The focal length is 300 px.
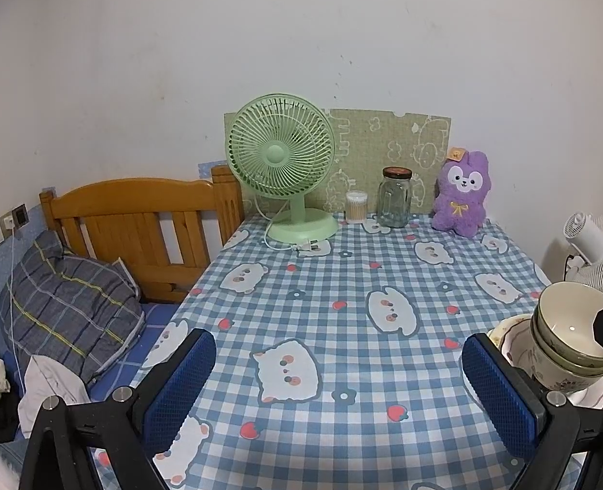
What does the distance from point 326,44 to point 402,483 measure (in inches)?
32.57

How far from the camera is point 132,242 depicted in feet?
3.017

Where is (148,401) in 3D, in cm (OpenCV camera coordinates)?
(-4.4, 4.3, 6.7)

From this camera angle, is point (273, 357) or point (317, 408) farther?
point (273, 357)

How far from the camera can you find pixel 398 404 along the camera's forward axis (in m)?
0.290

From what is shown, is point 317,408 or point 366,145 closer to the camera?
point 317,408

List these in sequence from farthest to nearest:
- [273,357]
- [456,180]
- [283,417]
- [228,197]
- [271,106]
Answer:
[228,197] > [456,180] > [271,106] > [273,357] > [283,417]

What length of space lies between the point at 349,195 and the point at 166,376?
68.0 cm

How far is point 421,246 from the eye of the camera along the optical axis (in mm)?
614

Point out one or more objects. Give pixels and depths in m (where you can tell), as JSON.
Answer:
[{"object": "glass jar", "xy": [395, 197]}, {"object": "checked tablecloth", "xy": [334, 295], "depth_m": 0.485}, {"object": "wooden bed headboard", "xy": [141, 223], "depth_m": 0.880}, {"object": "purple plush toy", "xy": [463, 194], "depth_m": 0.624}, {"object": "cotton swab tub", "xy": [356, 207], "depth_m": 0.712}, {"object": "green desk fan", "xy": [281, 160], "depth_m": 0.534}]

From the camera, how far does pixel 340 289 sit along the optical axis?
0.499 meters

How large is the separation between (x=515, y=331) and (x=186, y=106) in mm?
885

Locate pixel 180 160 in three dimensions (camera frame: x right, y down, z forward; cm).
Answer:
(-35.6, -24.4, 79.1)

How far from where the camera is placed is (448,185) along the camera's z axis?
0.650m

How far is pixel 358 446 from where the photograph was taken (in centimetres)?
25.0

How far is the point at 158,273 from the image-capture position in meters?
0.968

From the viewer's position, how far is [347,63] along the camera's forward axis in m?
0.623

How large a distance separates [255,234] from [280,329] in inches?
13.14
